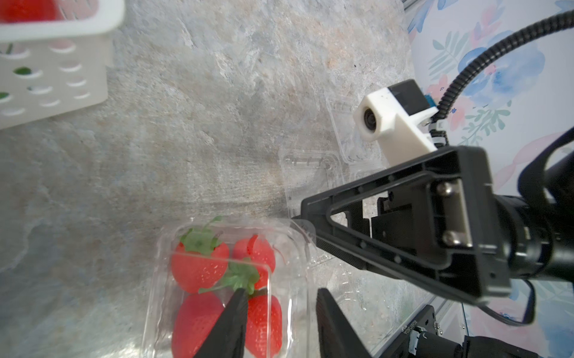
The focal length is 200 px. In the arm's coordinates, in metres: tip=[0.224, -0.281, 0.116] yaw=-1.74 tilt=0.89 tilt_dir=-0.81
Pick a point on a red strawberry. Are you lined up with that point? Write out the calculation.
Red strawberry: at (256, 332)
Spot straight below the gripper: (261, 286)
Gap right in the picture ~ 0.000 m
Gap up in the picture ~ -0.022 m
Picture right, in the arm's axes = (cos(yaw), sin(yaw)) = (cos(-1.74), sin(-1.74)) = (-0.168, -0.986)
Picture up, in the arm's axes = (-sin(yaw), cos(yaw)) = (0.986, -0.168)
Move = gap right * picture right + gap up * picture up = 0.000 * (-0.168, -0.986) + (-0.022) * (0.986, -0.168) = (-0.022, 0.004) m
New position = tip + move = (0.224, -0.281) + (-0.022, 0.004) = (0.202, -0.277) m
Distance to move = sqrt((-0.022)**2 + 0.004**2) = 0.022 m
Lined up (within 0.02 m)? 0.022 >= 0.02, so no
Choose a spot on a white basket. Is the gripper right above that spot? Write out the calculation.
White basket: at (52, 67)
Spot straight below the gripper: (261, 286)
Gap right in the picture ~ -0.099 m
Gap up in the picture ~ 0.098 m
Picture right, in the arm's axes = (cos(yaw), sin(yaw)) = (cos(-1.74), sin(-1.74)) = (-0.168, -0.986)
Picture up, in the arm's axes = (-sin(yaw), cos(yaw)) = (0.986, -0.168)
Move = gap right * picture right + gap up * picture up = -0.099 * (-0.168, -0.986) + 0.098 * (0.986, -0.168) = (0.113, 0.081) m
New position = tip + move = (0.224, -0.281) + (0.113, 0.081) = (0.337, -0.200) m
Distance to move = sqrt(0.113**2 + 0.081**2) = 0.139 m
Lined up (within 0.02 m)? 0.139 >= 0.02, so no
